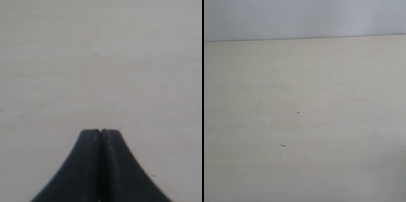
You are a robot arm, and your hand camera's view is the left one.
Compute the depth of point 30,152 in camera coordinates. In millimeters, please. about 339 mm
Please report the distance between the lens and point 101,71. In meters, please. about 0.437 m
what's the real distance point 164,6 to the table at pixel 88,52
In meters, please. about 0.196 m
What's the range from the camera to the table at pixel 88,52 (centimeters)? about 46.9 cm
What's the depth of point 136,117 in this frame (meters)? about 0.379 m
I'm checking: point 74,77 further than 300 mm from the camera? yes
